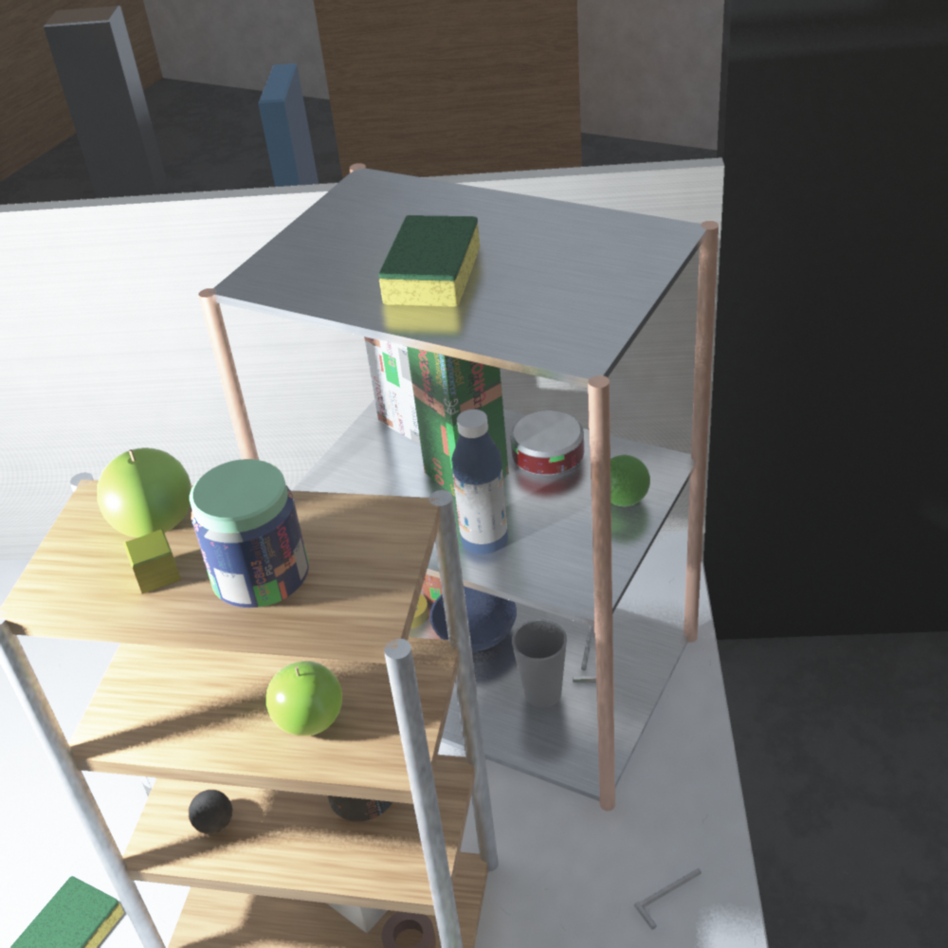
Given the can at pixel 547,443 and the ball at pixel 209,811, return the one closer to the camera.
A. the ball
B. the can
A
The cube at pixel 152,561 or pixel 481,627: which one is nearer the camera?
A. the cube at pixel 152,561
B. pixel 481,627
A
Estimate the camera's range to pixel 300,813.
A. 6.6 feet
B. 11.2 feet
C. 4.0 feet
D. 18.7 feet
C
How far is pixel 718,518 beyond the jar at pixel 248,533 as seen from the camera?
A. 4.4 feet
B. 2.5 feet
A
